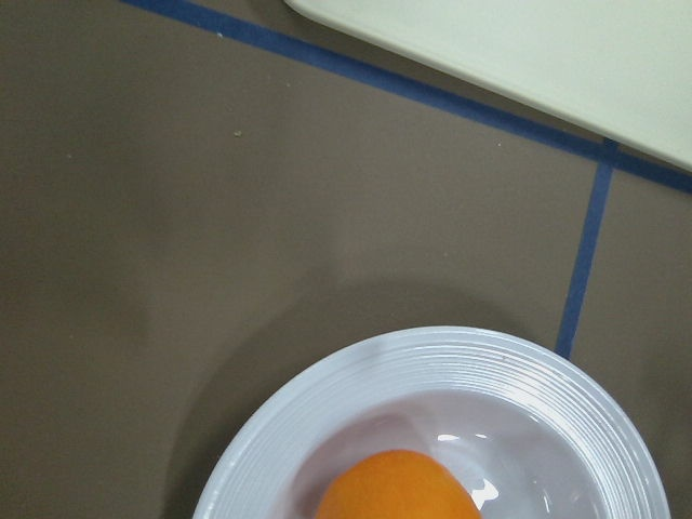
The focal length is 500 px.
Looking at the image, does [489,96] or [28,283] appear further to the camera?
[489,96]

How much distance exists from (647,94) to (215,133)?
0.756 ft

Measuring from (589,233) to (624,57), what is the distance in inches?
3.81

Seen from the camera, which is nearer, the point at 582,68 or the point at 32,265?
the point at 32,265

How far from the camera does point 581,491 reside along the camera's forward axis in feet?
0.793

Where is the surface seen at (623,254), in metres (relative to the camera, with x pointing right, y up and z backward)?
(0.152, 0.004, -0.275)

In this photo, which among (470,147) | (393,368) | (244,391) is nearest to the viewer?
(393,368)

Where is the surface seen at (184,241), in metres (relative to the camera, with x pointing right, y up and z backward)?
(-0.075, 0.009, -0.232)

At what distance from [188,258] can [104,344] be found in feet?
0.174

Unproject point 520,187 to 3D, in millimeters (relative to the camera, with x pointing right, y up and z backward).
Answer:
(91, 39, -263)

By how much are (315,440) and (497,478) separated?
0.338 ft

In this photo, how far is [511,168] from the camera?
0.262 meters

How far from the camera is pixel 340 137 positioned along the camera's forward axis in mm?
245

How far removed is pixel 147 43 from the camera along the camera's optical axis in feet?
0.748

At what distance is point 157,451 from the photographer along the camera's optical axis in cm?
22.9

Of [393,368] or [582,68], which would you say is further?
[582,68]

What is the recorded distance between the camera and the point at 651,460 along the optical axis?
9.32 inches

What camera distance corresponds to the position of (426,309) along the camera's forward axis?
0.833 ft

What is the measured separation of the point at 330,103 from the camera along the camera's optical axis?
9.61 inches

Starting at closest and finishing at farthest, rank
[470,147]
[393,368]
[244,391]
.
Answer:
[393,368] < [244,391] < [470,147]

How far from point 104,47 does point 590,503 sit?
0.312m

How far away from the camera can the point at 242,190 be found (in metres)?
0.237

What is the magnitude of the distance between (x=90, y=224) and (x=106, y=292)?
0.103ft
